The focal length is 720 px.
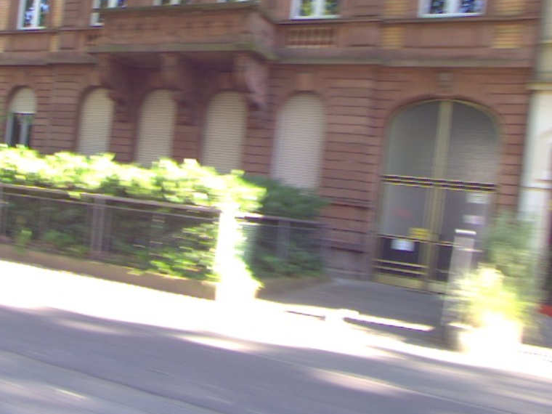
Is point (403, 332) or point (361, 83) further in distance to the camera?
point (361, 83)

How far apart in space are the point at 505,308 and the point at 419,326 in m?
1.67

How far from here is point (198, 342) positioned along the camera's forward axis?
7484mm

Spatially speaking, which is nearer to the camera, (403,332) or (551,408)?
(551,408)

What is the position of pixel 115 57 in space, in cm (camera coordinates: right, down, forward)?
(-396, -355, 1733)

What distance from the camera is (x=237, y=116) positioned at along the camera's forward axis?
17.3 m

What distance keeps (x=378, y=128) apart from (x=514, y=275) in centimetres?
590

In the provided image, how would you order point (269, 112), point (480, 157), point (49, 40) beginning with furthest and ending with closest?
1. point (49, 40)
2. point (269, 112)
3. point (480, 157)

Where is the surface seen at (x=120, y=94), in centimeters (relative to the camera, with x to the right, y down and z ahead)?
(-392, -274, 1771)

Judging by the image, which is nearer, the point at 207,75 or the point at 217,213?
the point at 217,213

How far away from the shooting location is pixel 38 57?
19.8 metres

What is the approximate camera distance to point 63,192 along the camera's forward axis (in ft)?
38.6

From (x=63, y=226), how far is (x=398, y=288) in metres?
7.33

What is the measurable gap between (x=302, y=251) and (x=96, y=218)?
14.5ft

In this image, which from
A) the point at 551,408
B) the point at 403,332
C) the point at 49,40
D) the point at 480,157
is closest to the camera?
the point at 551,408

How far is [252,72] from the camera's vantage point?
624 inches

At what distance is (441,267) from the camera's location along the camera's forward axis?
15.7 meters

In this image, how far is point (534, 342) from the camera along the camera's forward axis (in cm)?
1113

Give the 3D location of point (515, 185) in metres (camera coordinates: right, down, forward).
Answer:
(4.58, -0.40, 14.97)

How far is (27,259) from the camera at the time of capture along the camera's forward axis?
11.9m

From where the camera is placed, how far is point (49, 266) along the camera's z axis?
1164cm

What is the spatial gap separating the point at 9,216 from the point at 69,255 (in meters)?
1.86

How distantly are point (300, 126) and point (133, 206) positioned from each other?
602 cm
